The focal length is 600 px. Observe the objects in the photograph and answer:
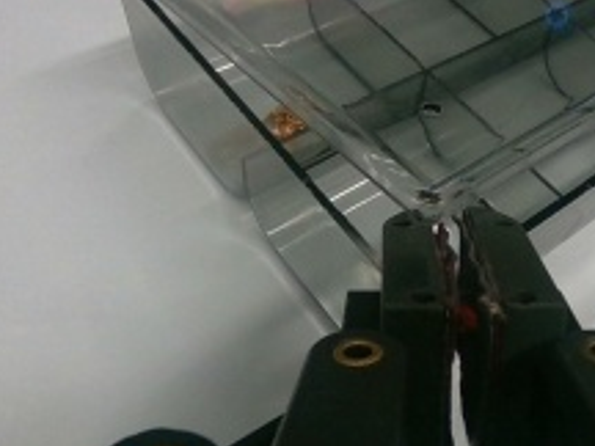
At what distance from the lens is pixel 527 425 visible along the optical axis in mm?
76

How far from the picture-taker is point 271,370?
0.148 meters

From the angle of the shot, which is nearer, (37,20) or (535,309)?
(535,309)

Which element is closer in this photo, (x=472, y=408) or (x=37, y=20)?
(x=472, y=408)

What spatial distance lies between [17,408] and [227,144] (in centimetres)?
7.7

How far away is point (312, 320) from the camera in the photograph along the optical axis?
0.155 metres

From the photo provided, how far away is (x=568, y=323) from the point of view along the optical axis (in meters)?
0.074

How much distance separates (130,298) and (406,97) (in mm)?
94

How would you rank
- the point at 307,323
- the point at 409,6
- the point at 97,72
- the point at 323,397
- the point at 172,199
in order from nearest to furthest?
1. the point at 323,397
2. the point at 307,323
3. the point at 172,199
4. the point at 97,72
5. the point at 409,6

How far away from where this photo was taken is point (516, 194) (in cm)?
17.5

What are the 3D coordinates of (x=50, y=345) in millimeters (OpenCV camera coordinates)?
(-58, 29, 152)

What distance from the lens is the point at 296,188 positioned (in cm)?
13.5

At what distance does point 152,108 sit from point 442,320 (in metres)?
0.145

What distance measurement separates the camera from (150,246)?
168mm

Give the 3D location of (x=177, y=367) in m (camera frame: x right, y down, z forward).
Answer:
(-0.028, 0.035, 0.149)

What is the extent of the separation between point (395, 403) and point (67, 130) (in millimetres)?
157

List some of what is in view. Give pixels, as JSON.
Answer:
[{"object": "lid", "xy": [469, 34]}]

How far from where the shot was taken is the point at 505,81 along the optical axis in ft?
0.655
